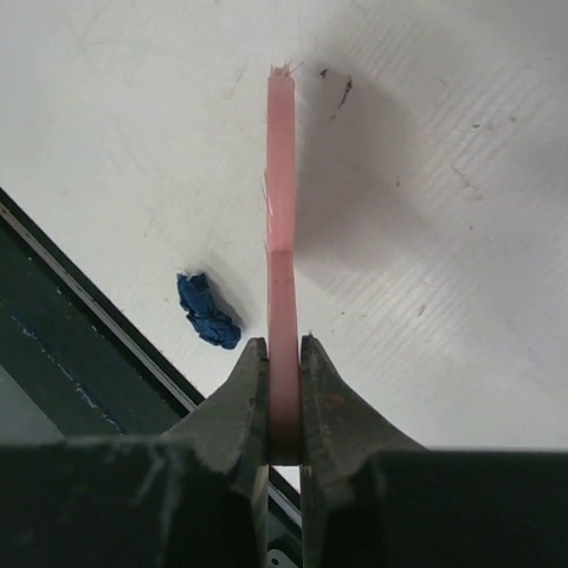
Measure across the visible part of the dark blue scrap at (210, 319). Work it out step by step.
True size ≈ 6.3 cm
Endpoints: (182, 272), (230, 350)
Apparent size = √((230 - 182)² + (350 - 272)²) = 92 px
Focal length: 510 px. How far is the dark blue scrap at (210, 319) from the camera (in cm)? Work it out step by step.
Distance = focal length · true size / apparent size = 510 · 6.3 / 92 = 34.9 cm
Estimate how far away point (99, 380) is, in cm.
43.5
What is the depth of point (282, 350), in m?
0.122
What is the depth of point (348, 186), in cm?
28.9
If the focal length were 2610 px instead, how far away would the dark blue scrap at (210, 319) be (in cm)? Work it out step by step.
Distance = focal length · true size / apparent size = 2610 · 6.3 / 92 = 178.7 cm
